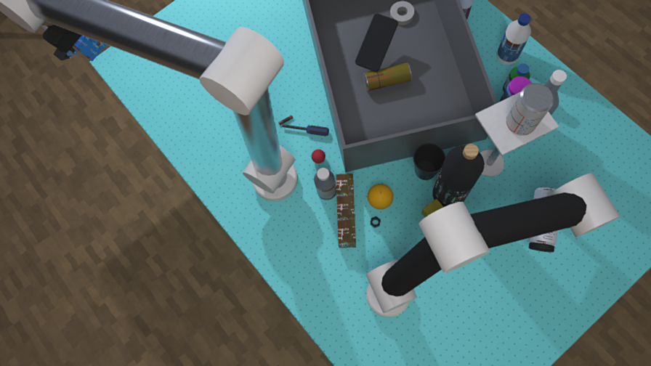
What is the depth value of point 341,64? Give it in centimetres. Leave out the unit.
156
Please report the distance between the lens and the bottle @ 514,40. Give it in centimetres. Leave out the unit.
141
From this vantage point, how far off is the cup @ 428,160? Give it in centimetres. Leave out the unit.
144
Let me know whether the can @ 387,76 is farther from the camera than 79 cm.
Yes.
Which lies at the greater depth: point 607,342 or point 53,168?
point 53,168
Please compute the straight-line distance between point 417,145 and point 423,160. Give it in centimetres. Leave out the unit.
8
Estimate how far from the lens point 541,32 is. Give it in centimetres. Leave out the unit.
243
